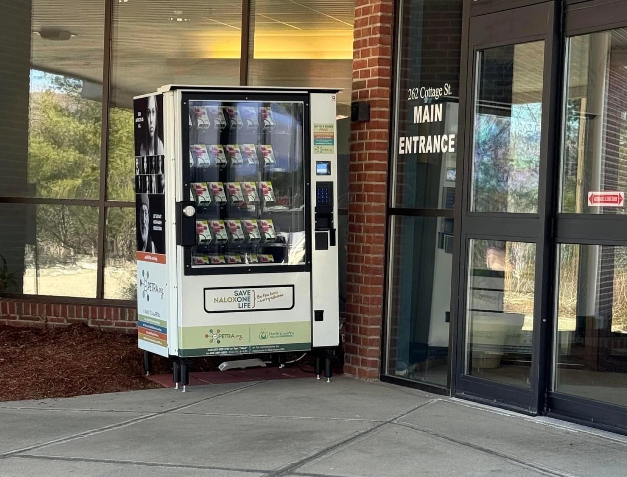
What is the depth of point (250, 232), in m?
6.824
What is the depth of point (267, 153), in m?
6.758
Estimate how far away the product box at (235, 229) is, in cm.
678.9
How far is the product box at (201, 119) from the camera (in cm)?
648.0
